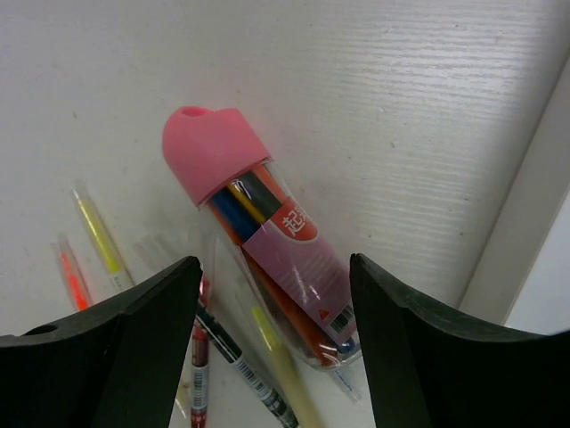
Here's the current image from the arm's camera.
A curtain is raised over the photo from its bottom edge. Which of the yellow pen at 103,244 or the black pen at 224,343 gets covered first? The black pen.
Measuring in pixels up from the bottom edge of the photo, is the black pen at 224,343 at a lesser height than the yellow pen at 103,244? Yes.
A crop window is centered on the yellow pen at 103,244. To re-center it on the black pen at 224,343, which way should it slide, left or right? Right.
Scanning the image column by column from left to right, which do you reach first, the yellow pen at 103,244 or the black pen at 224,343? The yellow pen.
